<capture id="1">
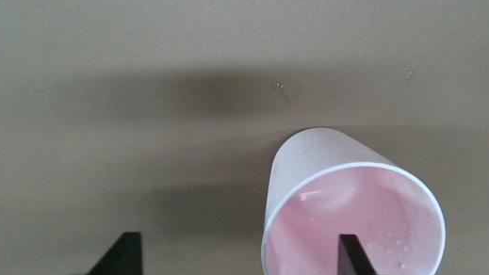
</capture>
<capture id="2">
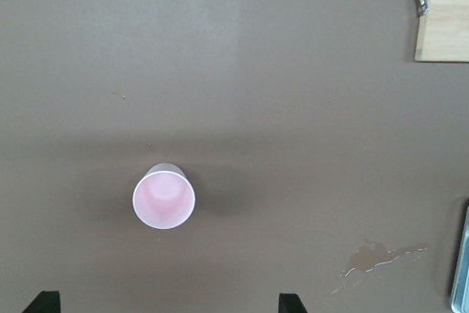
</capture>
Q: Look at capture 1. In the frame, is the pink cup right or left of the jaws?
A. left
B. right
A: B
